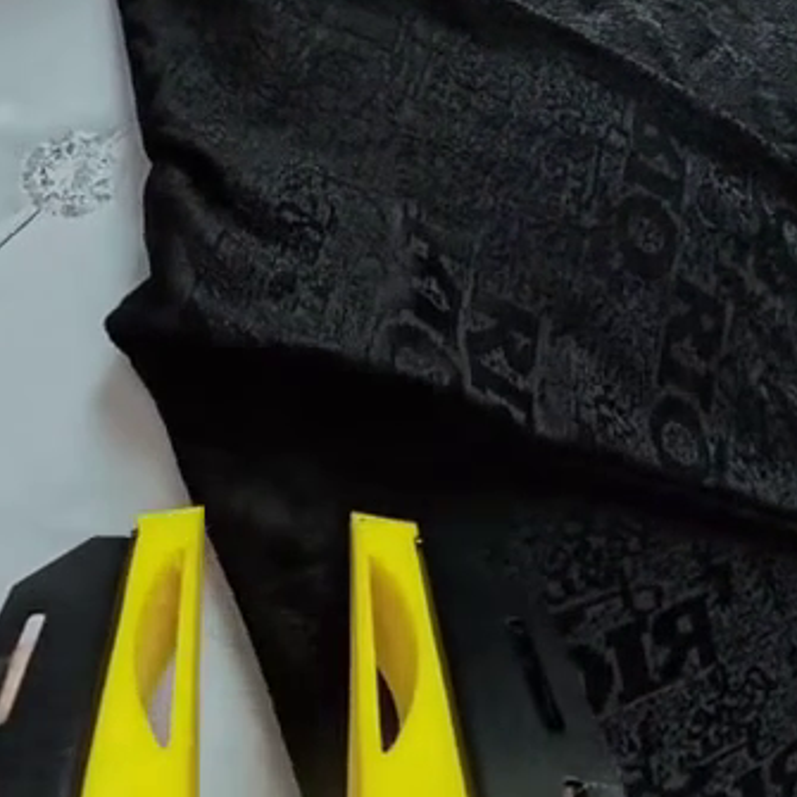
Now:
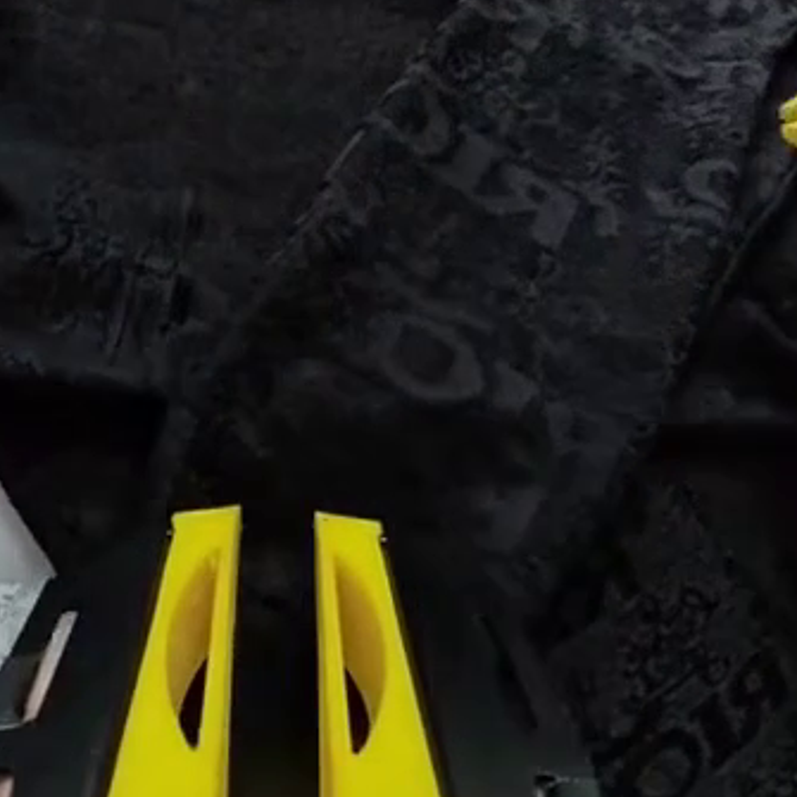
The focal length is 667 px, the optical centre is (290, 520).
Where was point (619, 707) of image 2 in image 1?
[677, 764]
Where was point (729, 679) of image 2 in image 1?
[773, 756]
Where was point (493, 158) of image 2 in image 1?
[664, 243]
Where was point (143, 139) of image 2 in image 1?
[360, 155]
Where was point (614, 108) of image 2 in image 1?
[770, 215]
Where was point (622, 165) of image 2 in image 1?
[778, 262]
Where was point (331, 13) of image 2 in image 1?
[539, 72]
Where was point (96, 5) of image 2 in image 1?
[326, 14]
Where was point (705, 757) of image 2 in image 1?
out of view
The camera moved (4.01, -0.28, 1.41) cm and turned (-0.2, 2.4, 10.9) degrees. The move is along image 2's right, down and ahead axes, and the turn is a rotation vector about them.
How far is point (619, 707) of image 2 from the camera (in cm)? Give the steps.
Same point in image 1: (677, 764)
Lens distortion: too large to triangulate
Depth ≈ 21.7 cm
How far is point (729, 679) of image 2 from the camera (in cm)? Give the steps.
Same point in image 1: (773, 756)
Lens distortion: too large to triangulate
Depth ≈ 22.3 cm
